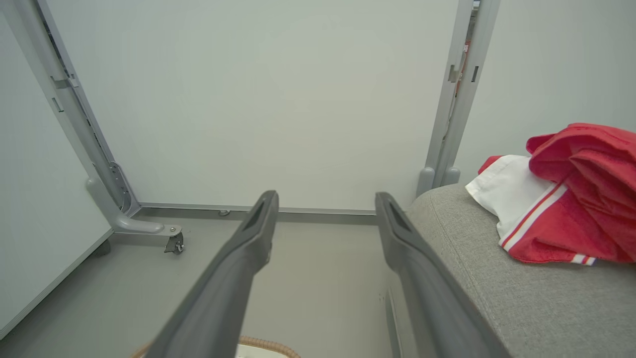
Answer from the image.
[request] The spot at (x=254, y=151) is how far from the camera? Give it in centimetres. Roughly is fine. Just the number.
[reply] 68
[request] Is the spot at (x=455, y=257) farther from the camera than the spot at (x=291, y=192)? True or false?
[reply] false
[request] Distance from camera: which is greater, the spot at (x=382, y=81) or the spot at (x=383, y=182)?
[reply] spot at (x=383, y=182)
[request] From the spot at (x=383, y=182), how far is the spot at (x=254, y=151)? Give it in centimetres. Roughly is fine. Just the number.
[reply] 38
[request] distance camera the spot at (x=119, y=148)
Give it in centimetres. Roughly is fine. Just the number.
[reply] 70
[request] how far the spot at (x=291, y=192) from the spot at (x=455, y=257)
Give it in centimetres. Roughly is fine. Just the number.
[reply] 51
